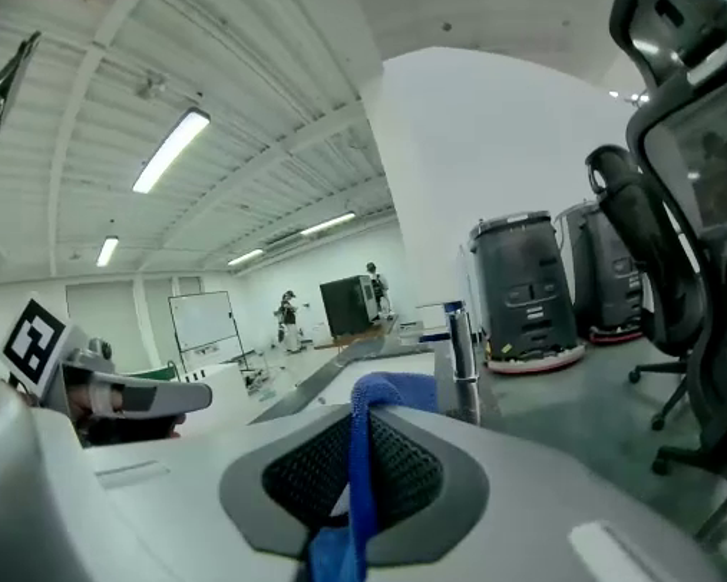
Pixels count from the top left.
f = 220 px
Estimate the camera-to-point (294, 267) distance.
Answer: About 4.77 metres
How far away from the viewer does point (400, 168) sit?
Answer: About 1.35 metres
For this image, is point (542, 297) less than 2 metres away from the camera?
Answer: Yes
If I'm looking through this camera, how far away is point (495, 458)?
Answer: About 0.05 metres
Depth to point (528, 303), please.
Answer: About 1.17 metres
